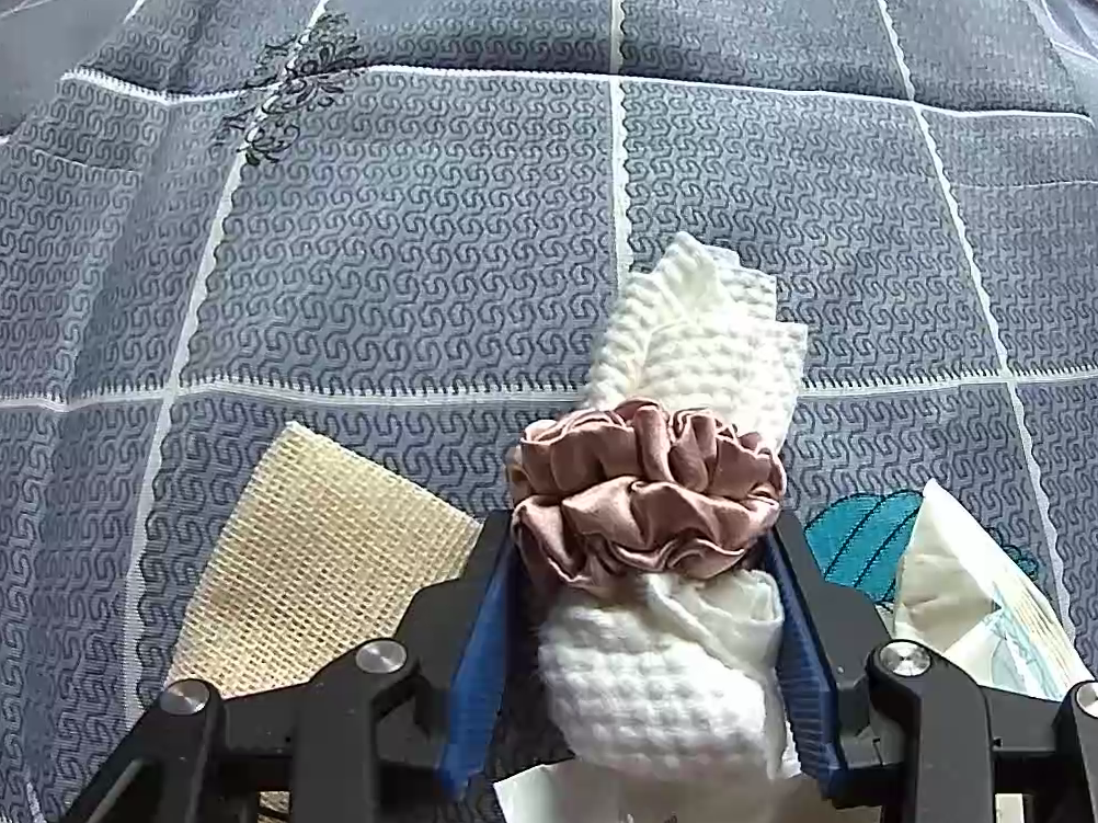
depth check: the grey checked bedspread located at (299, 73) vs the satin brown-pink scrunchie located at (621, 489), which is farther grey checked bedspread
How long is the satin brown-pink scrunchie located at (621, 489) from one end to the other, in millimetres? Digits only. 45
